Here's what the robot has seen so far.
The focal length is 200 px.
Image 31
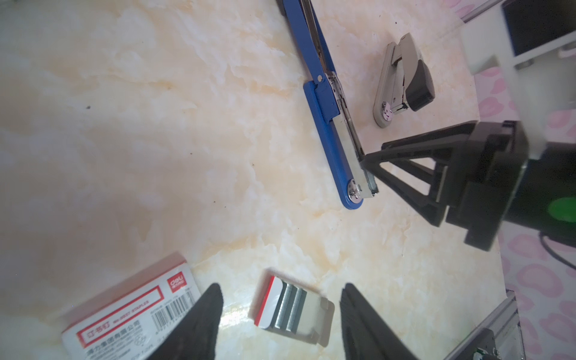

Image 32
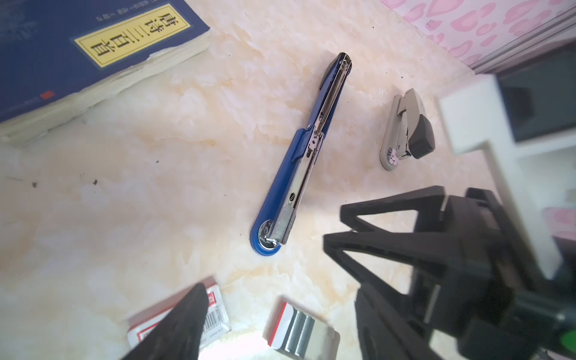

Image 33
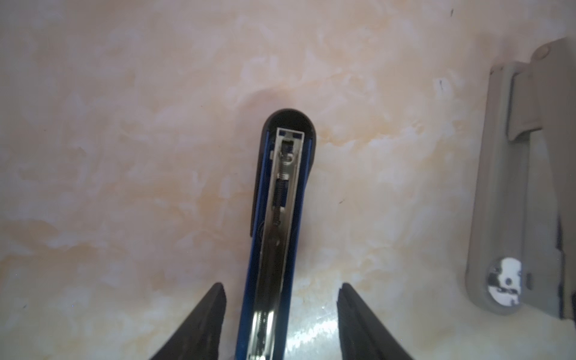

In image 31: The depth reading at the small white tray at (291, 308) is 7.4 inches.
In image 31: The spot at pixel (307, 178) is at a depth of 8.7 inches.
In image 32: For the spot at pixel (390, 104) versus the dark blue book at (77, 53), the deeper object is the spot at pixel (390, 104).
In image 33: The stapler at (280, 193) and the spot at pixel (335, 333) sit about 3.7 inches from each other.
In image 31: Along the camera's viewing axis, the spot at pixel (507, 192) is 4.7 inches out.
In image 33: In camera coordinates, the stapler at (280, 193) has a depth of 3.8 inches.
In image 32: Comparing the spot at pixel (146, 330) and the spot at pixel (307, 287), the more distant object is the spot at pixel (307, 287).
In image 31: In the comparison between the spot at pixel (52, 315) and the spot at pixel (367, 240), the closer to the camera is the spot at pixel (52, 315).
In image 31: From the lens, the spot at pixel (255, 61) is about 8.0 inches away.
